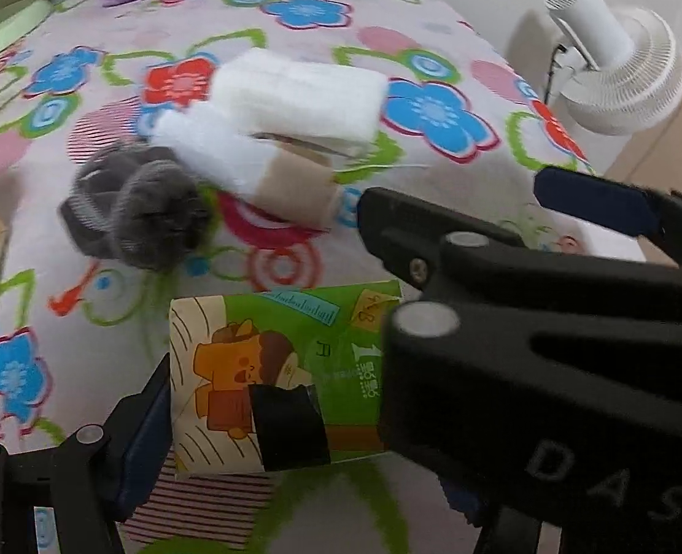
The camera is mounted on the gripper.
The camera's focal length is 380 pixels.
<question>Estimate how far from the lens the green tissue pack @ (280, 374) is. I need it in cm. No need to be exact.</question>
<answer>It's 10 centimeters away.</answer>
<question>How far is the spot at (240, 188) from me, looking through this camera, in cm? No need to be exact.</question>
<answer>Approximately 16 centimeters.</answer>
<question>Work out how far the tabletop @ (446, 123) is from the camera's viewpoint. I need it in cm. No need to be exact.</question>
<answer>That's 22 centimeters.</answer>
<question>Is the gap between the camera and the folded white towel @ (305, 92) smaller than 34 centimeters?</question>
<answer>yep</answer>
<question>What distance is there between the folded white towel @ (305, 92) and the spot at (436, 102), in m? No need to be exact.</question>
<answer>The distance is about 0.10 meters.</answer>
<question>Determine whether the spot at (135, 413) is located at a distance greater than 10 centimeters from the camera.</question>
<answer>nope</answer>
